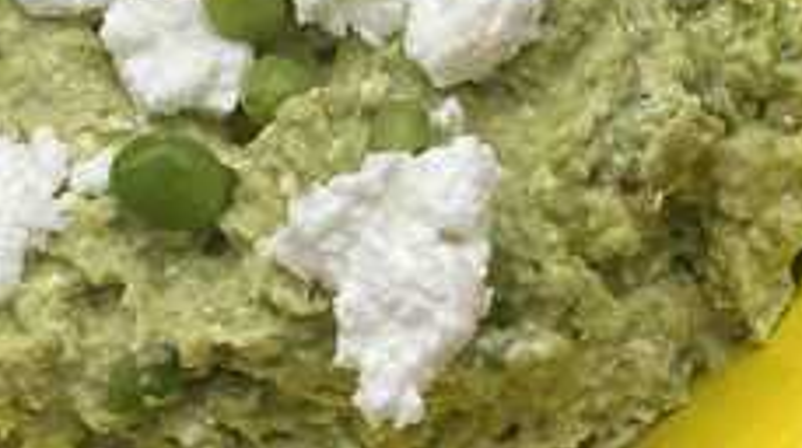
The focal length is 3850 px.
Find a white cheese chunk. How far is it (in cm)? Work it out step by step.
Pixel: (397, 267)
Edge pixels: (376, 421), (415, 155)
Span in pixels = sqrt((415 - 376)^2 + (421 - 155)^2) = 269 px
Physical span ≈ 2.1 cm
Depth = focal length * physical span / span in pixels = 3850 * 2.1 / 269 = 30.1 cm
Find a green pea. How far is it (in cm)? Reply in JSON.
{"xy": [173, 183], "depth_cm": 30.2}
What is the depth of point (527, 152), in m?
0.309
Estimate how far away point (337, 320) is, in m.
0.299
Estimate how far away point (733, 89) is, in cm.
31.8
